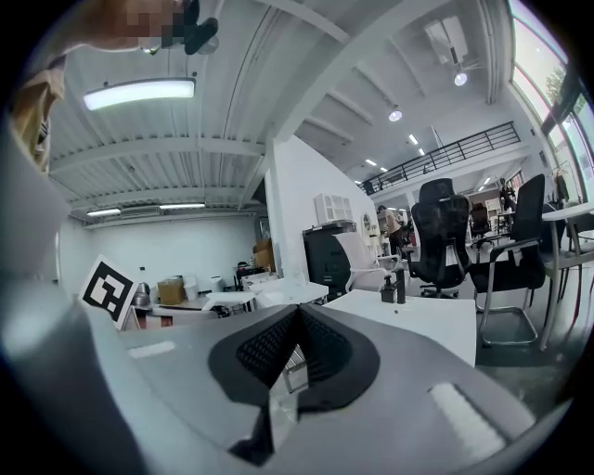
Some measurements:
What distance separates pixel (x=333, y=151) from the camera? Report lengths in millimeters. roughly 6038 millimeters
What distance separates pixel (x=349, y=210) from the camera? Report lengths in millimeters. roughly 3354 millimeters
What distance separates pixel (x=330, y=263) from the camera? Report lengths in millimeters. roughly 1480 millimeters
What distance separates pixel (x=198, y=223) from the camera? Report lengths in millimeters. roughly 3988 millimeters
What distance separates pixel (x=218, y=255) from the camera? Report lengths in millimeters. roughly 4196 millimeters
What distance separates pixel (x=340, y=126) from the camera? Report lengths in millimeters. roughly 5020 millimeters
